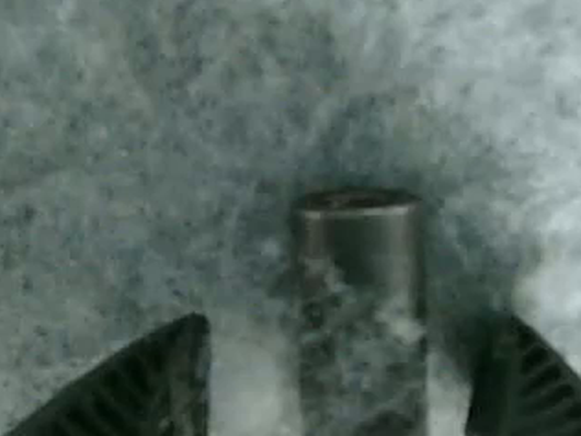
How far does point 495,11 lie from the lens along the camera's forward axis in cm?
11.1

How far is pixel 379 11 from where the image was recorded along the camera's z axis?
113mm

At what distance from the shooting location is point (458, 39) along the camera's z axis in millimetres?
113

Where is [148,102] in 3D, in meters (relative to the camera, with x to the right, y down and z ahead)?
(-0.021, -0.017, 0.119)

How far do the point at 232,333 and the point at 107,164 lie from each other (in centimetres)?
3.2

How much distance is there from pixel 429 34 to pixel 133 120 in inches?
1.73

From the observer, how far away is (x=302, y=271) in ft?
0.374

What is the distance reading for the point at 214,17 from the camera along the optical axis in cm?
11.6

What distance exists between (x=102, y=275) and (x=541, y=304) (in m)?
0.065

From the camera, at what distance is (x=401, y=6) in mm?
113

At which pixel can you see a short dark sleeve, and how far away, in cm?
(359, 321), 11.1 cm

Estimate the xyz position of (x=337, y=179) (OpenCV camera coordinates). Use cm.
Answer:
(0.7, -0.6, 11.9)

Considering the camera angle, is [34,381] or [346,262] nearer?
[346,262]

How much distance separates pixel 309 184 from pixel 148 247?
2.6 centimetres

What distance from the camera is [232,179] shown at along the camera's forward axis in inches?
4.75

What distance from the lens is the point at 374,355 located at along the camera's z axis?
112mm
